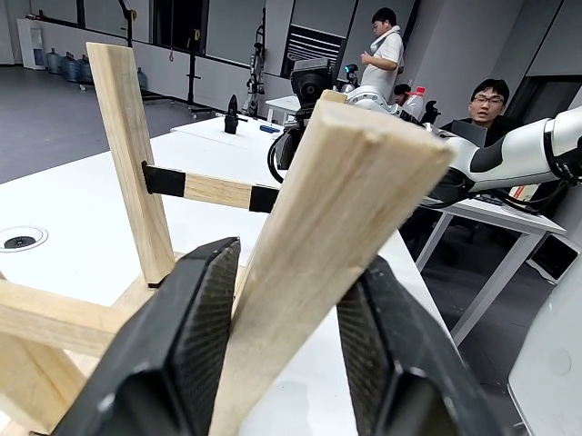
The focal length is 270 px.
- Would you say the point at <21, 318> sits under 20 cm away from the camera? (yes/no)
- Yes
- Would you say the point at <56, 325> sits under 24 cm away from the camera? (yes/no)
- Yes
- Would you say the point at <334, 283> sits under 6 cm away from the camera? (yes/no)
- No
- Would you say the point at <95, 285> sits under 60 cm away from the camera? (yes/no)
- Yes
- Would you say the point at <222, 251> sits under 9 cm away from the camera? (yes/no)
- Yes
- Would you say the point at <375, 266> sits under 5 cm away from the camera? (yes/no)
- No
